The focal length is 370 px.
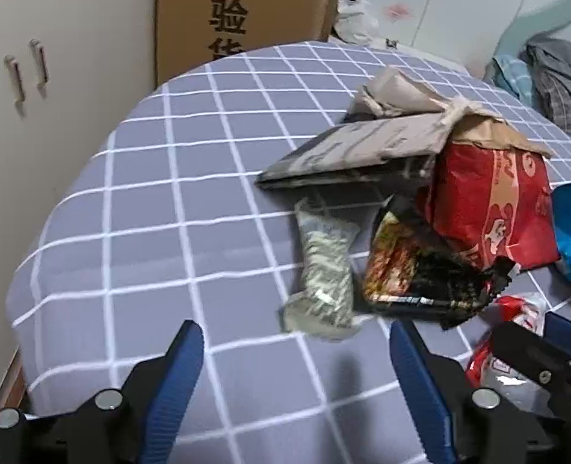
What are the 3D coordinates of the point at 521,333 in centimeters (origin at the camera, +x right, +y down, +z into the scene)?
(9.8, 4.2, 12.7)

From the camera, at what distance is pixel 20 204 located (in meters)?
0.61

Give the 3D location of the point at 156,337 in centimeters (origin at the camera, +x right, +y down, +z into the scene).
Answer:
(-5.2, 4.2, 13.9)

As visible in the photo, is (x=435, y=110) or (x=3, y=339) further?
(x=3, y=339)

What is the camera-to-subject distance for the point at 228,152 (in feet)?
0.73

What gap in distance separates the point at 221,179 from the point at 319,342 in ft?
0.35

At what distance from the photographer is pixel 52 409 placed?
0.11m

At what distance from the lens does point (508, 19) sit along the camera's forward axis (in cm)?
122.4

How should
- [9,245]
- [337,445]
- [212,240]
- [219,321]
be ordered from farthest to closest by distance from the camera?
[9,245], [212,240], [219,321], [337,445]

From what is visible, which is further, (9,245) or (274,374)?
(9,245)

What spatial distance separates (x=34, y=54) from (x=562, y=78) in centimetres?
155.8

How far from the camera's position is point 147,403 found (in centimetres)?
7.5

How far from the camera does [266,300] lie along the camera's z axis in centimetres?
15.9

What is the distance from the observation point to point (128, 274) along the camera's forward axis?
0.510 ft

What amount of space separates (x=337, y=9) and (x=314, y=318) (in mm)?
1367

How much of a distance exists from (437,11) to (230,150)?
1568 millimetres

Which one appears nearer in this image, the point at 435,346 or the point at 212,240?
the point at 435,346

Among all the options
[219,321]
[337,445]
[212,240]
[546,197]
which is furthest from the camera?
[546,197]

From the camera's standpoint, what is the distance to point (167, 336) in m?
0.14

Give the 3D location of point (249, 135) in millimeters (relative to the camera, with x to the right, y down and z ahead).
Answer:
(-24, -64, 237)

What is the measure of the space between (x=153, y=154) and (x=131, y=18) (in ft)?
2.76

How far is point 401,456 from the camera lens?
11.9 cm

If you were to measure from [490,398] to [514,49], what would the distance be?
178.0cm
